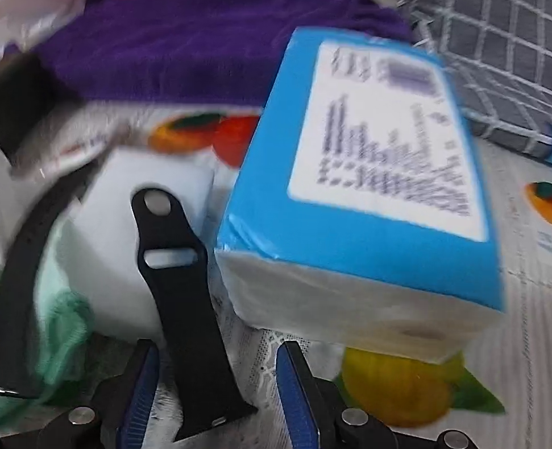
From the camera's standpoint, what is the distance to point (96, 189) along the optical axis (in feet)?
0.446

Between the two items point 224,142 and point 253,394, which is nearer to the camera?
point 253,394

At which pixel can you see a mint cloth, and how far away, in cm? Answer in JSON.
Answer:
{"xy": [55, 322], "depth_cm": 8.8}

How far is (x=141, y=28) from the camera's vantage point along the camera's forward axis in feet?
1.074

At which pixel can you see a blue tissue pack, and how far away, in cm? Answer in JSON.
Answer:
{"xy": [369, 191], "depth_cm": 10.5}

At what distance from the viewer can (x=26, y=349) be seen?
87mm

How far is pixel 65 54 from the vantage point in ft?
0.956

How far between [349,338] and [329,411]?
4.8 cm

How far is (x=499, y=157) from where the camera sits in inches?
8.23

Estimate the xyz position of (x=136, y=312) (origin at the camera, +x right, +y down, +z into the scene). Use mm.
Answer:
(-48, 30, 113)

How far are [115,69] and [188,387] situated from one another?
22.4 centimetres

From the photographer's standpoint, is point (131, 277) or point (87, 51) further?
point (87, 51)

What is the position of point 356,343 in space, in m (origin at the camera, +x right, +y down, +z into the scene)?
(0.032, 0.044, 0.126)

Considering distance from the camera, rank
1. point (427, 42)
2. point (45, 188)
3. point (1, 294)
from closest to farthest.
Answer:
1. point (1, 294)
2. point (45, 188)
3. point (427, 42)

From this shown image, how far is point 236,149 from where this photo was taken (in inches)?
8.07

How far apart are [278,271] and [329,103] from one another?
0.074 metres

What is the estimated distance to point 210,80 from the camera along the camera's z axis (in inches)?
8.69

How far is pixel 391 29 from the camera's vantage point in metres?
0.245

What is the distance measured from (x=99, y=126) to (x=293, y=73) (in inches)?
6.15
